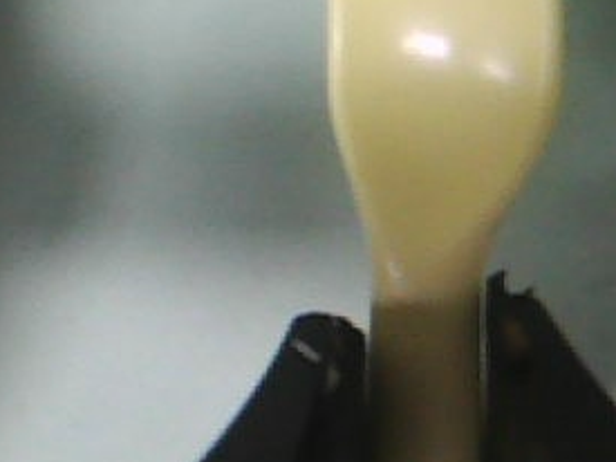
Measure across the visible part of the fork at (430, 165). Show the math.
Real size ~ 1.9 cm
Edge pixels: (346, 165), (532, 165)
Size in the image = 532 - 346 = 186 px
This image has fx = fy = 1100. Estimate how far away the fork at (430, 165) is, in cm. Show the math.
Distance = focal length * real size / size in the image = 1100 * 1.9 / 186 = 11.2 cm
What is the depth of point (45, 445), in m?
0.158
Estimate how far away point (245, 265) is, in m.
0.151
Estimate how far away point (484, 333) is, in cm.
11.1
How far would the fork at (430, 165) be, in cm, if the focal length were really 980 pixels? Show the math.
Distance = focal length * real size / size in the image = 980 * 1.9 / 186 = 10.0 cm
